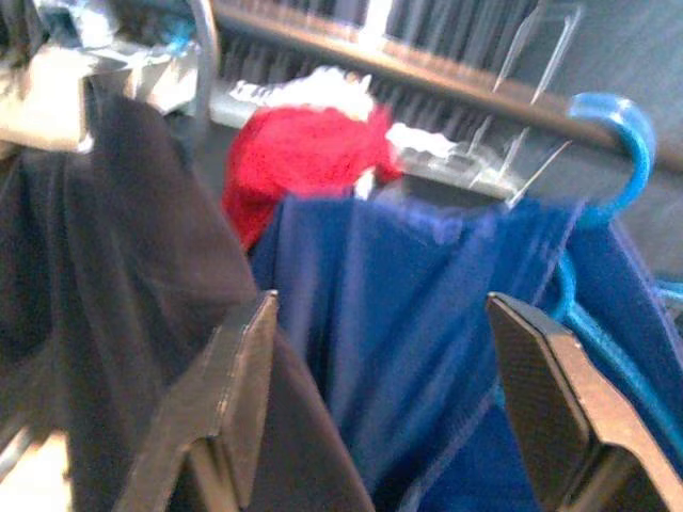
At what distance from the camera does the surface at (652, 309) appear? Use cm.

about 21.2 centimetres

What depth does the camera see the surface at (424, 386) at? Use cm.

about 26.7 centimetres

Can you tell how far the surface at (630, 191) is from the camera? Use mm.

about 198 millimetres

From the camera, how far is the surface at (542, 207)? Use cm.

about 22.7 centimetres

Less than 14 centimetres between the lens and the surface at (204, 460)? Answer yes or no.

yes

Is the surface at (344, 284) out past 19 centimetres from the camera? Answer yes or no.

yes

